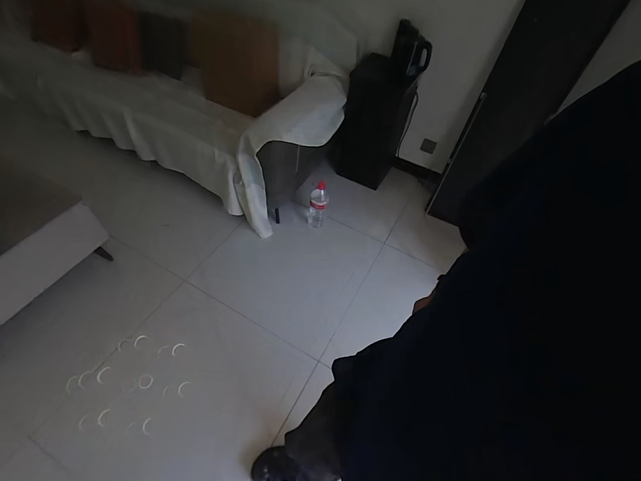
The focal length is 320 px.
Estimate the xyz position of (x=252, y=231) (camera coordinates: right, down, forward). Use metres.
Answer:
(-0.383, -0.050, 1.771)

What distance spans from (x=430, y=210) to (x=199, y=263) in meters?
1.365

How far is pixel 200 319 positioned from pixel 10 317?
726 millimetres

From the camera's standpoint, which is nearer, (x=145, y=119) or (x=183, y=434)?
(x=183, y=434)

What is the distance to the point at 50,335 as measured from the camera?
1363 mm

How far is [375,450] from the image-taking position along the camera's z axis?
0.528 m

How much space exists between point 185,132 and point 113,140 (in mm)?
602

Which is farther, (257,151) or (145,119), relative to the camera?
(145,119)

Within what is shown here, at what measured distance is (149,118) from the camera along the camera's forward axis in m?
1.608

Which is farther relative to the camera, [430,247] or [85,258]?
[430,247]

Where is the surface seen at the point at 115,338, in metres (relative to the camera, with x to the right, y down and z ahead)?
(-0.976, 0.468, 1.503)

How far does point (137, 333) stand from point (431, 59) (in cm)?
202.8

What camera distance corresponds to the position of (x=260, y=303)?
1772 mm

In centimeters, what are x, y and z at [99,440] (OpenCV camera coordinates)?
(-77.0, 69.6, 109.7)

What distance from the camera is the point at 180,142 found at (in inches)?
62.86

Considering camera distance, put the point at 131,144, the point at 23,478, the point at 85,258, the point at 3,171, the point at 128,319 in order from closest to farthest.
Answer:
the point at 23,478 → the point at 3,171 → the point at 85,258 → the point at 128,319 → the point at 131,144

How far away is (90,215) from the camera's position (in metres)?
1.352

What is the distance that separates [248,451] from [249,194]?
3.690 feet

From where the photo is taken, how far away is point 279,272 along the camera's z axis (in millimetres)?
1842

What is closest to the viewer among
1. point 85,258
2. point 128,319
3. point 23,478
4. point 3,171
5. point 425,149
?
point 23,478

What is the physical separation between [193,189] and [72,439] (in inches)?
47.29

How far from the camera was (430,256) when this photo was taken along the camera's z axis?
2019mm

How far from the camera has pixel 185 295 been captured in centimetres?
157.1
